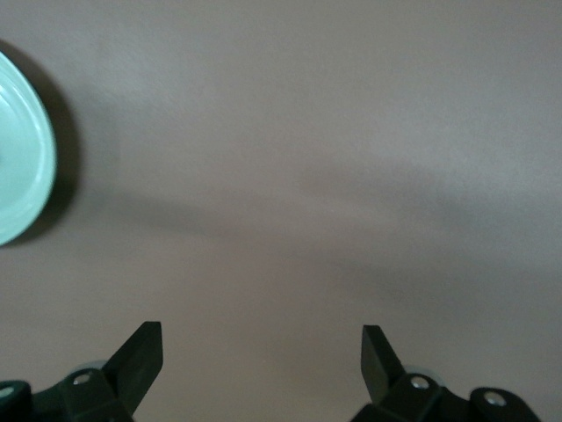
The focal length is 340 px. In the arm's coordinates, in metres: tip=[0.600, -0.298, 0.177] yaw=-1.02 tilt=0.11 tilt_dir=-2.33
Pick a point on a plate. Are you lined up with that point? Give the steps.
Plate: at (22, 175)
Going straight down, the gripper lands at: (268, 243)
Offset right in the picture ≈ -0.225 m
Offset up in the picture ≈ 0.073 m
Picture right, in the arm's axes = (cos(yaw), sin(yaw)) = (cos(-1.02), sin(-1.02)) = (0.523, -0.852)
Picture up, in the arm's axes = (-sin(yaw), cos(yaw)) = (0.852, 0.523)
Move = offset right × picture right + offset up × picture up = -0.225 × (0.523, -0.852) + 0.073 × (0.852, 0.523) = (-0.055, 0.230) m
New position = tip + move = (0.600, -0.298) + (-0.055, 0.230) = (0.545, -0.068) m
Distance to move = √((-0.055)² + 0.230²) = 0.236 m
Lined up (within 0.02 m)? 0.236 ≥ 0.02, so no
